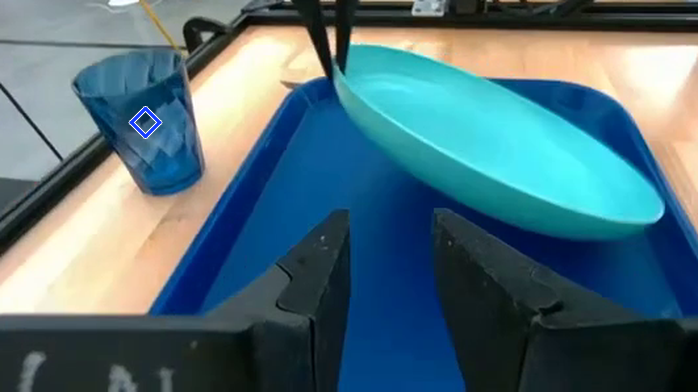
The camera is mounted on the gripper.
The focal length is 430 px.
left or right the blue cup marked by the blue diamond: left
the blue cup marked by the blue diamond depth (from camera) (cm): 34.8
